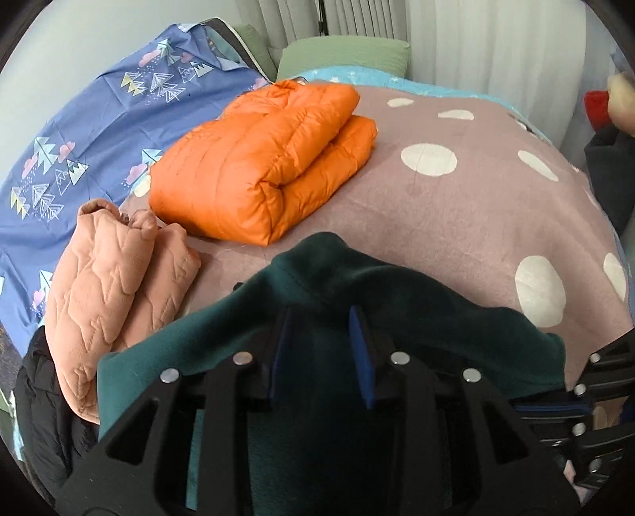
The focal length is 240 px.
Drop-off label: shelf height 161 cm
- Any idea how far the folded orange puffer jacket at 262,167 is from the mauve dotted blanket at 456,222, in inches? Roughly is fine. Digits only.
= 8
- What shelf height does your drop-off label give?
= The label gives a shelf height of 161 cm.
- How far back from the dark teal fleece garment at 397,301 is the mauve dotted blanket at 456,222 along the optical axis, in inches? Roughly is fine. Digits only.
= 3
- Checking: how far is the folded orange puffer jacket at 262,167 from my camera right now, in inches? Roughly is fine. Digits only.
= 8
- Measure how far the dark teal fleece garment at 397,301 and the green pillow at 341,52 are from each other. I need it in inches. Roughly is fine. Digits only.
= 36
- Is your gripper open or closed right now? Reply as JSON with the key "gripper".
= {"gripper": "open"}
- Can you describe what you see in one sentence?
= My black gripper is over a dark green fabric item on a bed with polka-dot and blue patterned bedding, near folded orange and peach quilted items and a green pillow by a pale curtain.
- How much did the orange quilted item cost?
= I can't tell its price from the photo.
